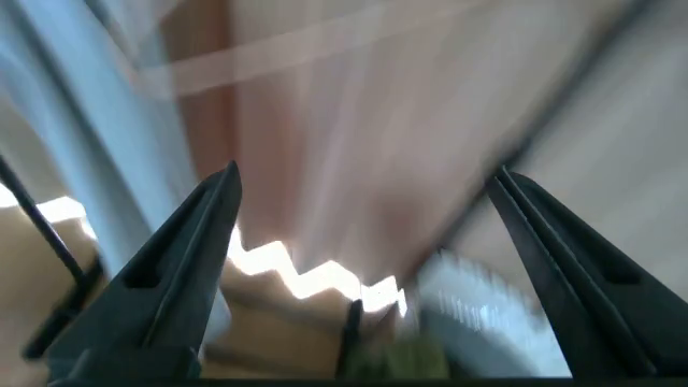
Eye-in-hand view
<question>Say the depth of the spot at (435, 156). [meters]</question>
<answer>It's roughly 0.710 m from the lens.</answer>
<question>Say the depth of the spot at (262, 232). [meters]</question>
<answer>It's roughly 0.999 m from the lens.</answer>
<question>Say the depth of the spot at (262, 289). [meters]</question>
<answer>It's roughly 1.011 m from the lens.</answer>
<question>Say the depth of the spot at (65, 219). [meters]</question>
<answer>It's roughly 0.957 m from the lens.</answer>
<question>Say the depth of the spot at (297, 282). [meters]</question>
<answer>It's roughly 1.048 m from the lens.</answer>
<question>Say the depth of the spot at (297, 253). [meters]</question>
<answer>It's roughly 1.045 m from the lens.</answer>
